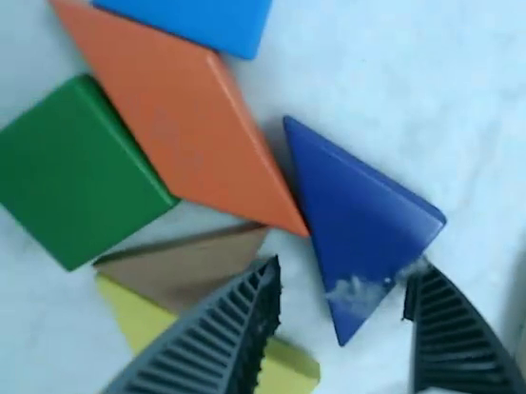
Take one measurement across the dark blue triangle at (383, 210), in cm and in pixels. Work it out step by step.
True span ≈ 2.8 cm
Endpoints: (310, 232), (424, 199)
Span in the image = √((424 − 310)² + (232 − 199)²) = 119 px
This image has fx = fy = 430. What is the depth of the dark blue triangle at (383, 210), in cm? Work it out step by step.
Depth = focal length × true span / span in the image = 430 × 2.8 / 119 = 10.1 cm
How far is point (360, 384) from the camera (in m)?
0.13
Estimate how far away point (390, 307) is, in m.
0.12
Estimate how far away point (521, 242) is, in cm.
11.5
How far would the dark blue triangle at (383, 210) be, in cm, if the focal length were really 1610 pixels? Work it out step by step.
Depth = focal length × true span / span in the image = 1610 × 2.8 / 119 = 37.9 cm
